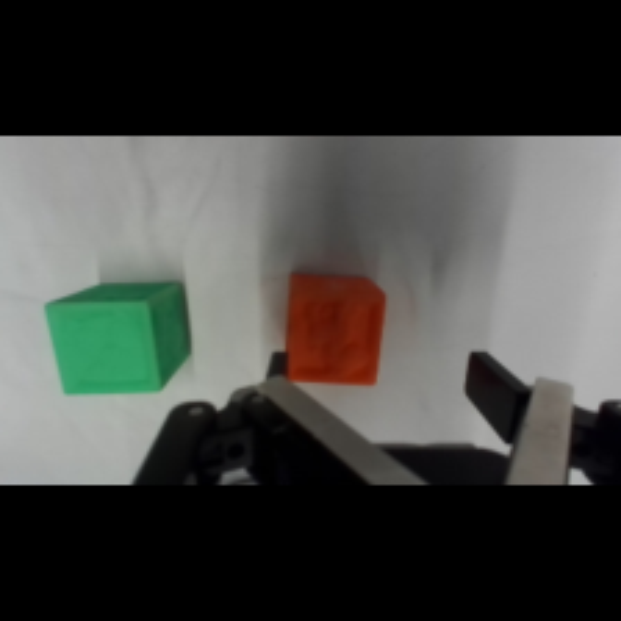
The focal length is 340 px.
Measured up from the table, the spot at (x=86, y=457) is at 0.0 cm.
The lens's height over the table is 22.4 cm.
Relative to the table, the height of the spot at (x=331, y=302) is 5.4 cm.
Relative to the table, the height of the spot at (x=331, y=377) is 5.2 cm.
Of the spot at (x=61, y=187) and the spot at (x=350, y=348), the spot at (x=61, y=187) is lower.
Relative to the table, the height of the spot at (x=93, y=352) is 4.9 cm.
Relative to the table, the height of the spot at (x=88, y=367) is 5.0 cm.
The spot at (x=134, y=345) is 4.9 cm above the table.
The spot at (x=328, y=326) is 5.4 cm above the table.
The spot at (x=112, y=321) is 4.9 cm above the table.
